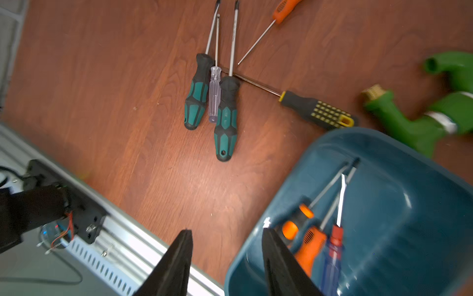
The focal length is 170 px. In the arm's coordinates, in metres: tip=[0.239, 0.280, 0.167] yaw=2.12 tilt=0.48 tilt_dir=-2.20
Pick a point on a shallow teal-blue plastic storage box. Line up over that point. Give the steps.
Shallow teal-blue plastic storage box: at (408, 219)
Spot straight below the gripper: (252, 180)
Offset right in the picture ≈ 0.186 m
Offset up in the picture ≈ -0.032 m
Picture right, in the arm's axes = (cos(yaw), sin(yaw)) = (cos(2.12), sin(2.12)) = (-0.522, 0.853)
Picture up, in the arm's axes = (-sin(yaw), cos(yaw)) = (-0.853, -0.522)
Move = offset right · picture right + offset up · picture up = 0.186 · (-0.522, 0.853) + (-0.032) · (-0.853, -0.522) = (-0.070, 0.175) m
New position = tip + move = (0.239, 0.280) + (-0.070, 0.175) = (0.169, 0.455) m
Length of the move = √((-0.070)² + 0.175²) = 0.188 m
Lined up to begin with (within 0.02 m)? 0.188 ≥ 0.02, so no
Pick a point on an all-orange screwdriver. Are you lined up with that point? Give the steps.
All-orange screwdriver: at (278, 16)
Spot straight below the gripper: (252, 180)
Offset right in the picture ≈ 0.034 m
Offset up in the picture ≈ 0.208 m
Picture right, in the arm's axes = (cos(yaw), sin(yaw)) = (cos(2.12), sin(2.12)) = (-0.522, 0.853)
Picture up, in the arm's axes = (-sin(yaw), cos(yaw)) = (-0.853, -0.522)
Move = offset right · picture right + offset up · picture up = 0.034 · (-0.522, 0.853) + 0.208 · (-0.853, -0.522) = (-0.195, -0.080) m
New position = tip + move = (0.239, 0.280) + (-0.195, -0.080) = (0.044, 0.200) m
Length of the move = √((-0.195)² + (-0.080)²) = 0.211 m
Lined up (within 0.02 m)? 0.211 ≥ 0.02, so no
